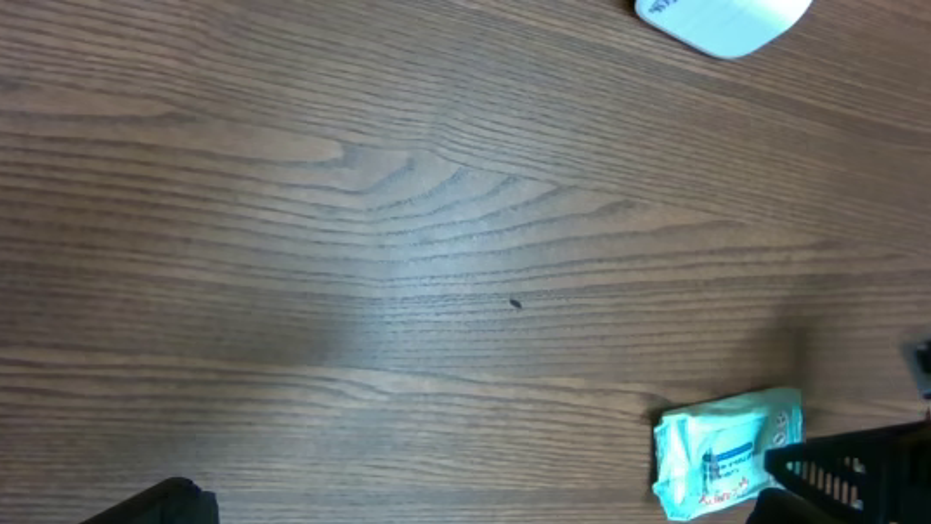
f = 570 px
<question>Does the crinkly green-and-blue plastic packet @ [718, 434] measure wider than 0.11 metres across? Return JSON.</question>
<answer>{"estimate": false}</answer>
